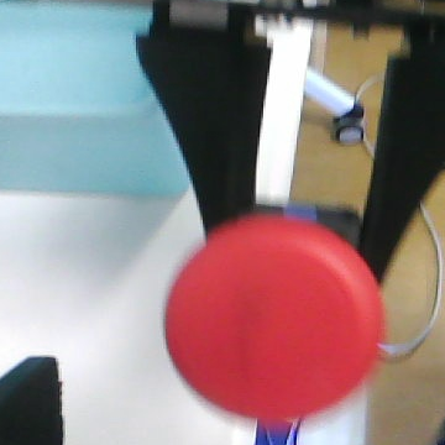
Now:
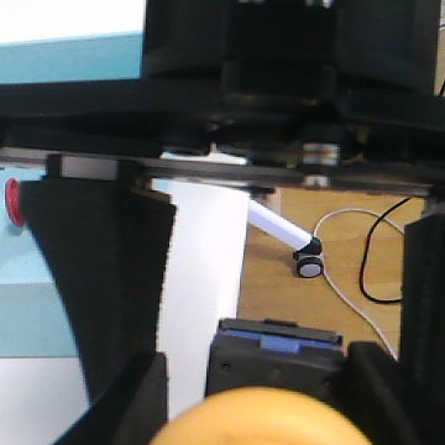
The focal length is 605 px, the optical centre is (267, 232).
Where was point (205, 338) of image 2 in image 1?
[258, 180]
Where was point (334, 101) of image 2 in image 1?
moved
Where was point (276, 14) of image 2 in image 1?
out of view
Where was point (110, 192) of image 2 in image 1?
moved
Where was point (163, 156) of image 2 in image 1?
moved
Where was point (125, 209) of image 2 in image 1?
moved
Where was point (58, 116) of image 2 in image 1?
out of view
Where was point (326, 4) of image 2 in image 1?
out of view
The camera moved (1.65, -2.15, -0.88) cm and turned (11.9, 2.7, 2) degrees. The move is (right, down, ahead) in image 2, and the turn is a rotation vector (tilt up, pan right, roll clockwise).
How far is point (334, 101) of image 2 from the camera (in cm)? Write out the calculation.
Match in image 1: it moved, so can't triangulate
Estimated depth ≈ 10.3 cm
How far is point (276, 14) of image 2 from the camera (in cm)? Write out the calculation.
Match in image 1: out of view, so can't triangulate
Estimated depth ≈ 10.0 cm
